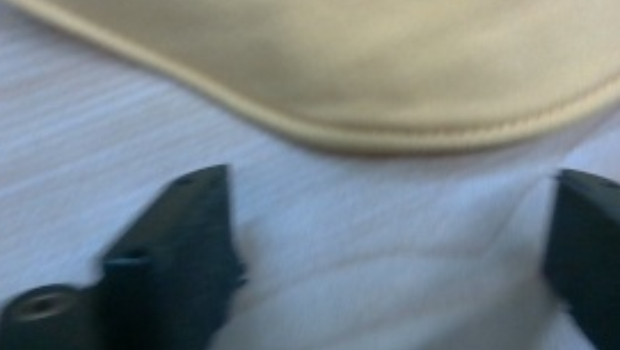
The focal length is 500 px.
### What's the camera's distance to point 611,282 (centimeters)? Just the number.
7.0

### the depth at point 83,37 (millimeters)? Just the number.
135

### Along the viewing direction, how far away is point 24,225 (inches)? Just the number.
4.5

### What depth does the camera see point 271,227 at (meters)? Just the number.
0.109

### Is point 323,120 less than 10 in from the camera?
Yes

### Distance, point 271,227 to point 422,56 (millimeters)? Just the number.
48

